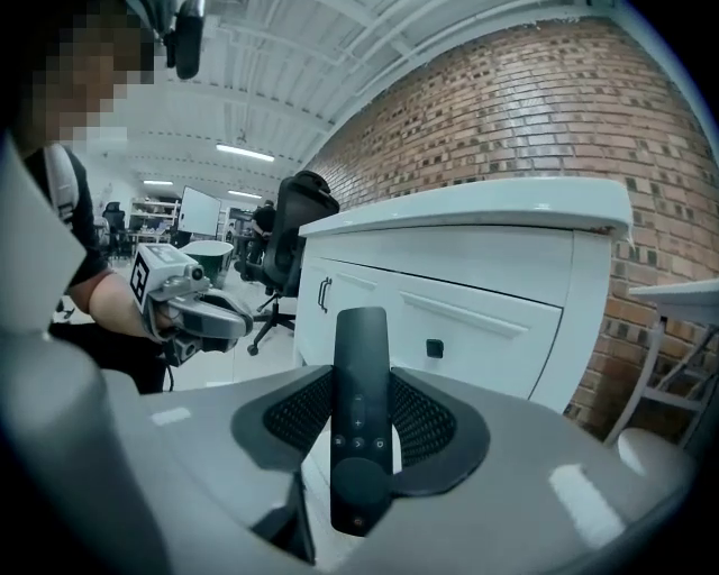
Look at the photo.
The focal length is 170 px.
Q: Can you estimate how far the slim black remote at (360, 405) is from the surface at (482, 309)? Measure in centimetres. Answer in JSON.
A: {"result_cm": 20.5}
Q: closest to cam between the surface at (340, 248) and the slim black remote at (360, 405)? Answer in JSON.
A: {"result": "slim black remote at (360, 405)"}
Q: How far from the camera would you say the surface at (416, 331) is? Measure in centimetres. Answer in JSON.
A: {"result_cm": 29.3}
Q: Pick the farther one: the surface at (363, 253) or the surface at (482, 309). Answer in JSON.
A: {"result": "surface at (363, 253)"}
Q: Compute the norm of the vector from the surface at (472, 288) to the surface at (351, 370). Measure in centimetres. Answer in JSON.
A: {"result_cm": 21.1}
